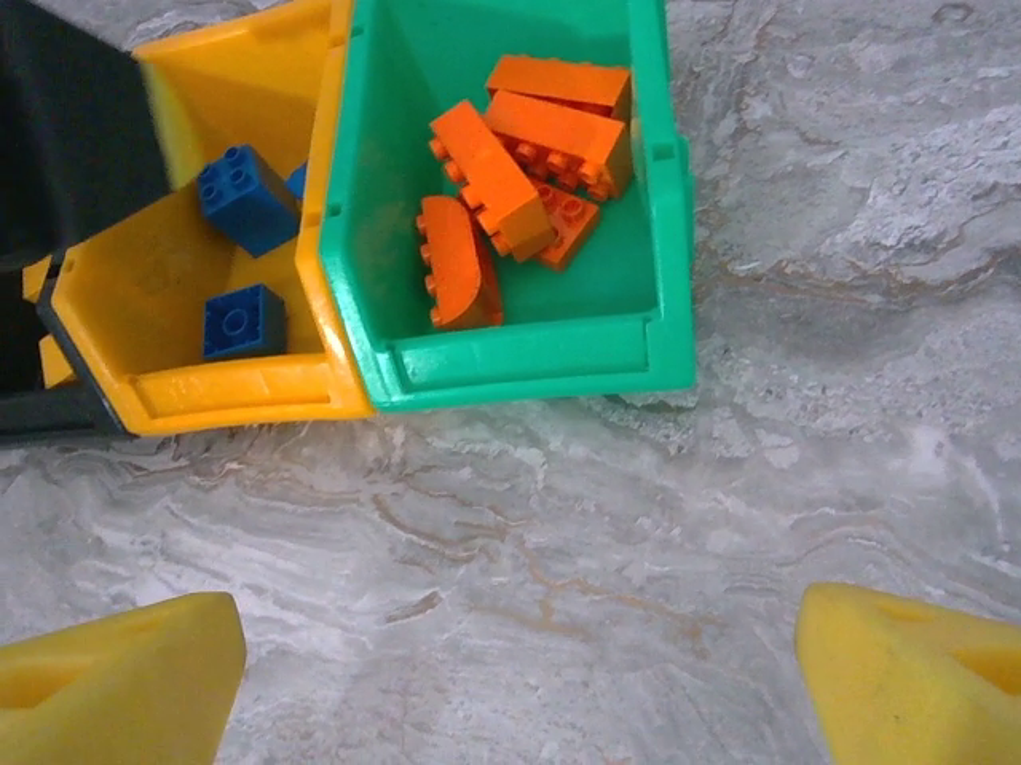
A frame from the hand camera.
Reading across the image the way English is read, which one comes earlier, the orange lego seen at (498, 192) or the blue brick seen at (246, 319)?
Answer:
The blue brick
Which way would a fan aimed from the orange lego seen at (498, 192) at the blue brick seen at (246, 319) push the air, right or left as seen by the camera?
Answer:
Left
